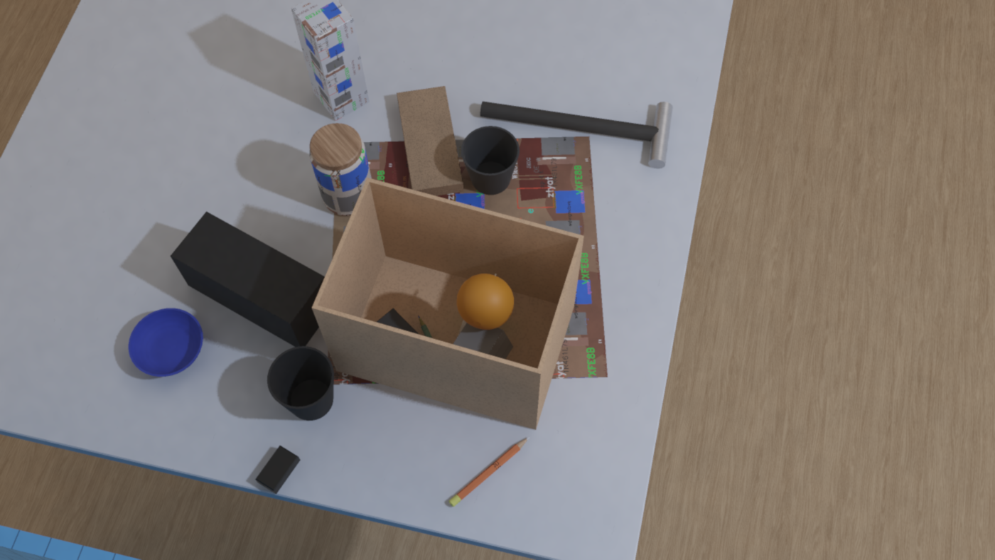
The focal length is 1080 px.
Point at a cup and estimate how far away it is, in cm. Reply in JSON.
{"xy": [490, 158], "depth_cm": 169.6}
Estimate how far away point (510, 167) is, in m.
1.607
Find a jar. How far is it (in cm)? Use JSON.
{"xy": [339, 166], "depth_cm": 153.7}
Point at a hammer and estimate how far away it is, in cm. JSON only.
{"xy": [594, 125], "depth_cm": 170.8}
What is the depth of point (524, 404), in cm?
143.3
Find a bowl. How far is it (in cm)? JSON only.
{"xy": [165, 342], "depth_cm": 157.1}
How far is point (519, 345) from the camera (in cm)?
156.5
